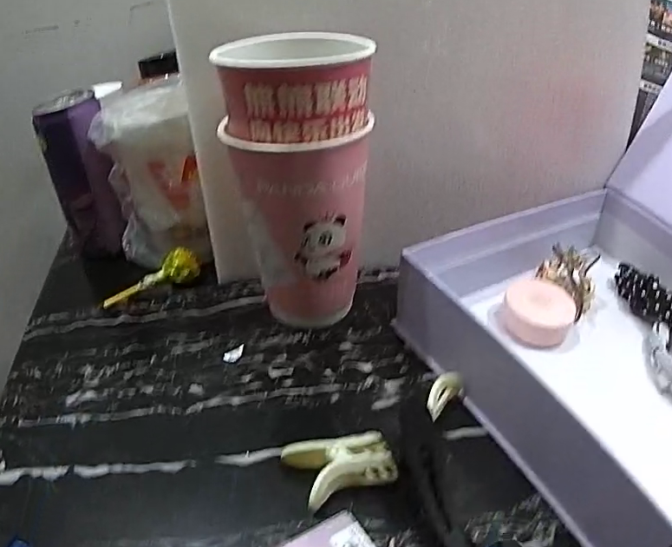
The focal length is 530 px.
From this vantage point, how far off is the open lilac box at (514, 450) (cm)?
26.7 cm
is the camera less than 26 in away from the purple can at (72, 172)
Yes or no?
yes
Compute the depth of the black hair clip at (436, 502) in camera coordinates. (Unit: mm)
238 mm
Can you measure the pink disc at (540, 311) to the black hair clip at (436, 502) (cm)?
15.1 cm
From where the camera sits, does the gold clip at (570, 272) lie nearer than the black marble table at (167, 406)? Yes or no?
no
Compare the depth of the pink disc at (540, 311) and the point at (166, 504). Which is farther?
the pink disc at (540, 311)
